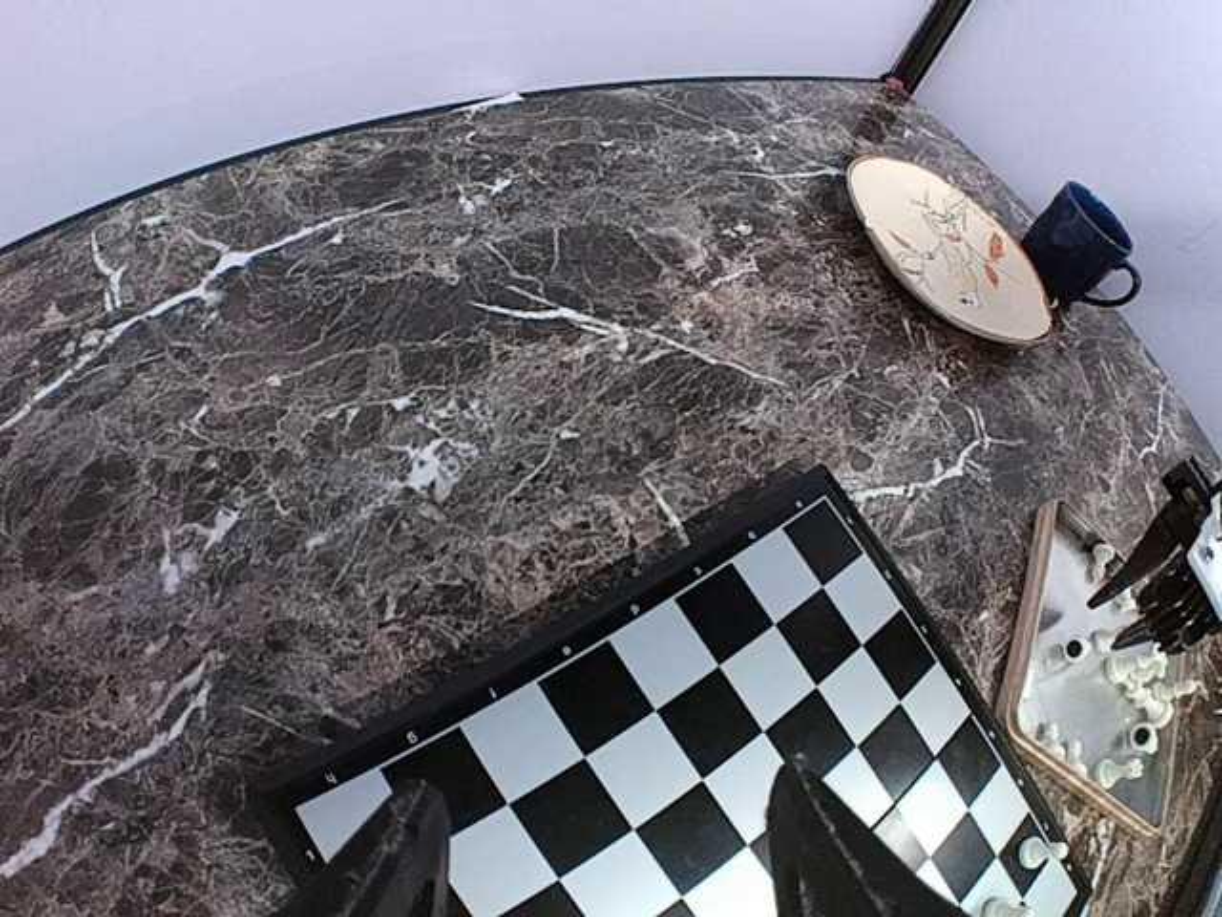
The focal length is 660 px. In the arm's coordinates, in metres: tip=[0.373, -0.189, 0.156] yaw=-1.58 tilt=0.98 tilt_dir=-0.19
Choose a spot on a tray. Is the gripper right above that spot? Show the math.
Tray: at (1041, 688)
Where the gripper would land: (510, 811)
Error right in the picture ≈ 0.287 m
Error up in the picture ≈ 0.037 m
Picture right, in the arm's axes = (cos(yaw), sin(yaw)) = (cos(-1.58), sin(-1.58)) = (-0.009, -1.000)
Picture up, in the arm's axes = (-sin(yaw), cos(yaw)) = (1.000, -0.009)
Move = error right · picture right + error up · picture up = 0.287 · (-0.009, -1.000) + 0.037 · (1.000, -0.009) = (0.034, -0.287) m
New position = tip + move = (0.373, -0.189) + (0.034, -0.287) = (0.407, -0.476) m
Length of the move = √(0.034² + (-0.287)²) = 0.289 m
Lined up (within 0.02 m)? 0.289 ≥ 0.02, so no
